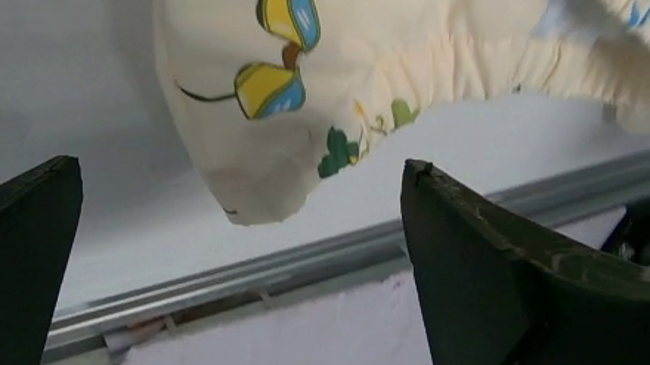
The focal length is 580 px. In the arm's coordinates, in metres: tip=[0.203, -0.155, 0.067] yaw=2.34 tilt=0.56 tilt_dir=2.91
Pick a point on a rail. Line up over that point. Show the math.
Rail: at (315, 256)
Where the gripper would land: (207, 129)
Offset right in the picture ≈ 0.067 m
Offset up in the picture ≈ -0.126 m
Picture right, in the arm's axes = (cos(yaw), sin(yaw)) = (cos(2.34), sin(2.34)) = (-0.696, 0.718)
Picture up, in the arm's axes = (-sin(yaw), cos(yaw)) = (-0.718, -0.696)
Move = offset right * picture right + offset up * picture up = 0.067 * (-0.696, 0.718) + (-0.126) * (-0.718, -0.696) = (0.044, 0.136) m
Target = tip + move = (0.203, -0.155) + (0.044, 0.136) = (0.247, -0.019) m
Length of the move = sqrt(0.044^2 + 0.136^2) = 0.143 m
Lined up to begin with (within 0.02 m)? 0.143 >= 0.02, so no
